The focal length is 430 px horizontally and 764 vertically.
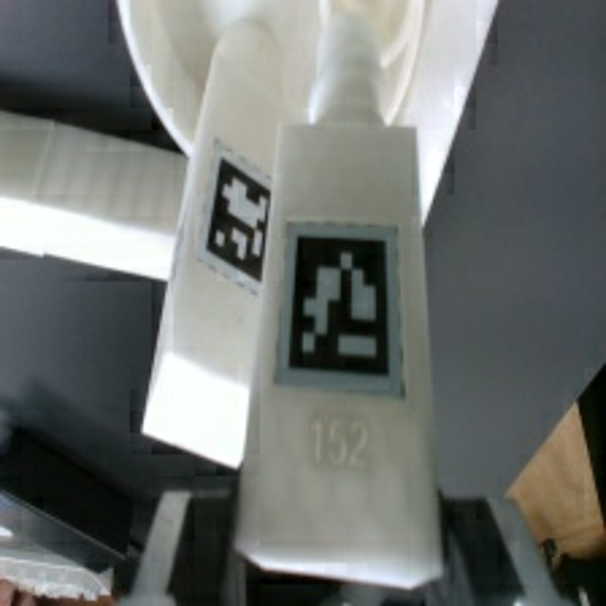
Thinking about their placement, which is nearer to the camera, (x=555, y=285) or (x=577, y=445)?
(x=555, y=285)

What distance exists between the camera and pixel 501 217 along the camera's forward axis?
0.227 metres

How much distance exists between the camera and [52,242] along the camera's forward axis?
203 millimetres

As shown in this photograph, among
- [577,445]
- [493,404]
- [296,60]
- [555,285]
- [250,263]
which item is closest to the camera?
[250,263]

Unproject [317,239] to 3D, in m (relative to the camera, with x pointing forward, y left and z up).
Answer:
(0.090, -0.002, 0.007)

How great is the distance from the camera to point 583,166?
0.686 ft

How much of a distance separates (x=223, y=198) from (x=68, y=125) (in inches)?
4.42

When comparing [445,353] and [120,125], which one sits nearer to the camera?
[120,125]

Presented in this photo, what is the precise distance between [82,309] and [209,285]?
0.182 metres

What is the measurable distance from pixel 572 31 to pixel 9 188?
24.6 centimetres

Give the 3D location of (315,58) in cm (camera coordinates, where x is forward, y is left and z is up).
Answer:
(17.8, -0.3, 5.6)

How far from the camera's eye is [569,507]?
2.058 m

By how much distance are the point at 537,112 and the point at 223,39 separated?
14.1 centimetres

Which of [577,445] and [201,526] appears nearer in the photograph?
[201,526]

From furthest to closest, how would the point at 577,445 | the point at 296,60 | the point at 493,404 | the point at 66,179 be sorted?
the point at 577,445, the point at 493,404, the point at 66,179, the point at 296,60

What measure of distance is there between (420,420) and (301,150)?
4.2 centimetres

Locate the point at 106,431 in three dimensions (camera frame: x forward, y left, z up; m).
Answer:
(0.361, 0.169, -0.063)

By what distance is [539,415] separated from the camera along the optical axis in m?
0.320

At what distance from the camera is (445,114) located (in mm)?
160

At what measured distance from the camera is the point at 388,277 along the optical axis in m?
0.087

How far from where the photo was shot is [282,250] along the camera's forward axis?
0.090 metres

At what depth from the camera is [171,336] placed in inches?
5.22

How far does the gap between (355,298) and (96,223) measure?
0.155m
